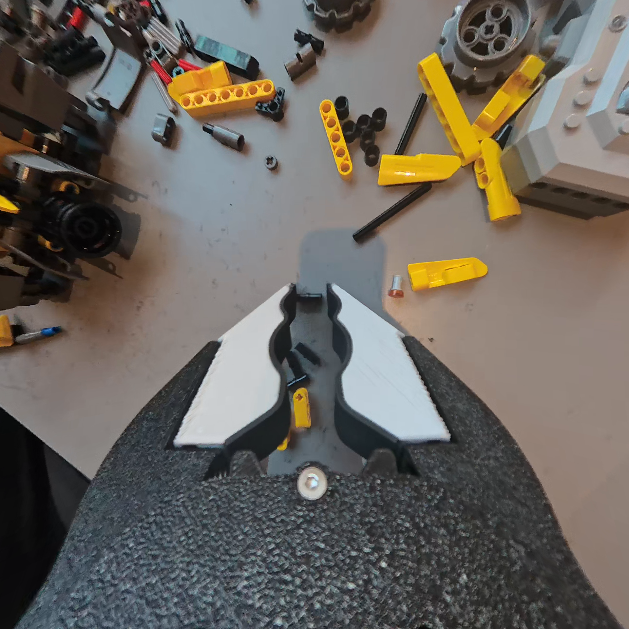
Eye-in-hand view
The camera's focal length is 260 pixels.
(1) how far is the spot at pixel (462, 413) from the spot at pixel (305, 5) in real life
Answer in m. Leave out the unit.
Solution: 0.210
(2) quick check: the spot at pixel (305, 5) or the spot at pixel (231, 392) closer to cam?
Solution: spot at pixel (231, 392)
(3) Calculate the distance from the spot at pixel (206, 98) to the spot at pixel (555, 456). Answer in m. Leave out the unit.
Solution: 0.274
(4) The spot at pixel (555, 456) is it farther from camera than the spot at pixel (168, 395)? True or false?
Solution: True.
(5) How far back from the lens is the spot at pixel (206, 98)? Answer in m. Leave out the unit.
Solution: 0.148
